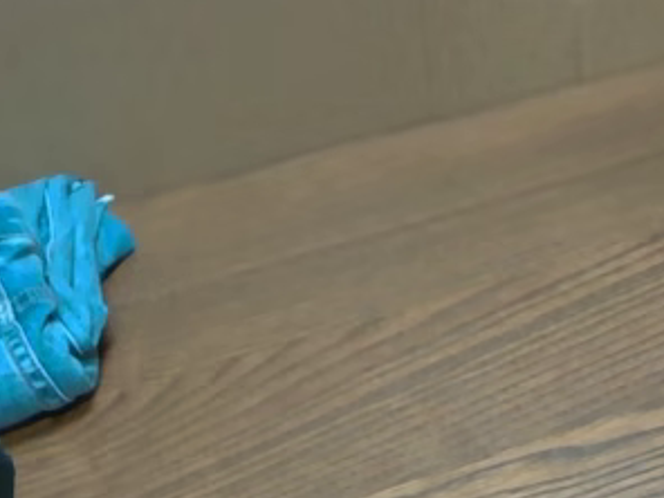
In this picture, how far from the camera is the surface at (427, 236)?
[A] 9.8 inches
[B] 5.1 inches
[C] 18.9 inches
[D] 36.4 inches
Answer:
C
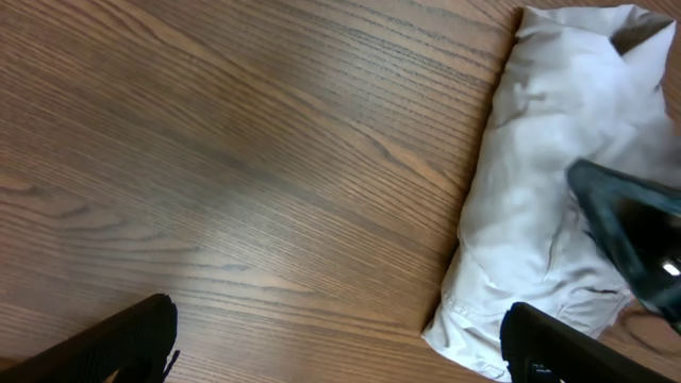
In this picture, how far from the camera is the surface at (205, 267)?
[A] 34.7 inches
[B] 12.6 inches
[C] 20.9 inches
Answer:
B
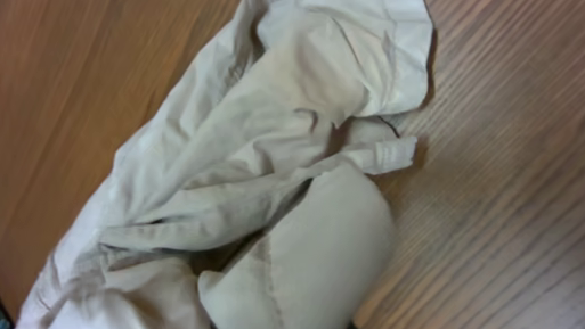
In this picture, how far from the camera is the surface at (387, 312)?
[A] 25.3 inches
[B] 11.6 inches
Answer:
B
